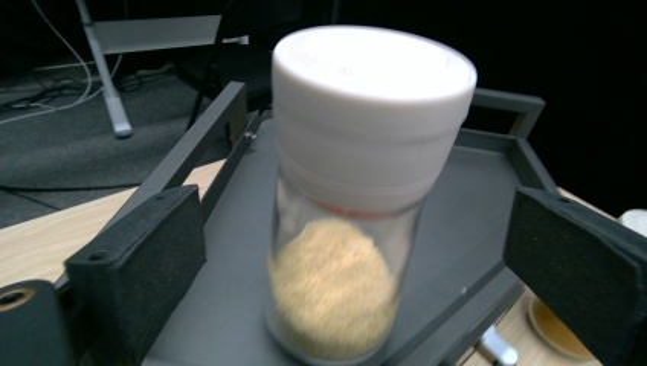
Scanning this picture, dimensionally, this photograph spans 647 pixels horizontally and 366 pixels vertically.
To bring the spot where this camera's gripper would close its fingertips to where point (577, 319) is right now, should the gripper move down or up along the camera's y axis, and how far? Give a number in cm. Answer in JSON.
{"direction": "down", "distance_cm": 2.1}

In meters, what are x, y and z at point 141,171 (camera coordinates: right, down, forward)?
(-0.830, -0.054, 1.499)

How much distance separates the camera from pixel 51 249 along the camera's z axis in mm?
312

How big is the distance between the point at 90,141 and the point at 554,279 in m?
1.99

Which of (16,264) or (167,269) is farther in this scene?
(16,264)

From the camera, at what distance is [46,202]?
128.7cm

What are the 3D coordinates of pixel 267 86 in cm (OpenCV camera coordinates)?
(-19.8, -34.4, 117.1)

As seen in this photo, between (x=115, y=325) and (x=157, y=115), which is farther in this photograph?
(x=157, y=115)

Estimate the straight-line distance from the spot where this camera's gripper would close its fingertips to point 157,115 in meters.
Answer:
2.08

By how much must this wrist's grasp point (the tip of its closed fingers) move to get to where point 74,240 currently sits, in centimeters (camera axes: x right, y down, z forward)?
(-25.5, 4.9, 21.0)

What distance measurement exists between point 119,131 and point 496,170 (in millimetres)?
1826

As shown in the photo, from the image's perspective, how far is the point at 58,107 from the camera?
5.987ft

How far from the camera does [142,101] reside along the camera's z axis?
2.02m

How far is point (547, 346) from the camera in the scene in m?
0.28

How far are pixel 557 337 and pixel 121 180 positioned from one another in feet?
5.22

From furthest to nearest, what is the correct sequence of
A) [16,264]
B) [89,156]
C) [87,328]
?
[89,156]
[16,264]
[87,328]

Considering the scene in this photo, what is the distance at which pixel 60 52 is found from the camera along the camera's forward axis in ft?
6.43

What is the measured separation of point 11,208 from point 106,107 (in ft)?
2.77

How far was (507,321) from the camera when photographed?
292mm

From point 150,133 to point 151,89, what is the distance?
0.57 m

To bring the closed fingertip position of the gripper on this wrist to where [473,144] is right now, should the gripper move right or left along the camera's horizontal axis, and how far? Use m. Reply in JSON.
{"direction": "right", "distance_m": 0.138}

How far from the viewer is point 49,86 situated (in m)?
1.96

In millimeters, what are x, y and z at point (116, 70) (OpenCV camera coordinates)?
(-1305, -710, 2072)

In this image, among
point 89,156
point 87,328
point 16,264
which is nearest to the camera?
point 87,328

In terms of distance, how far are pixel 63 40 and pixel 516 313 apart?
8.267 ft

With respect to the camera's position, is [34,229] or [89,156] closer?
[34,229]

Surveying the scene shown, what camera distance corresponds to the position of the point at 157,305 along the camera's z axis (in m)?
0.07
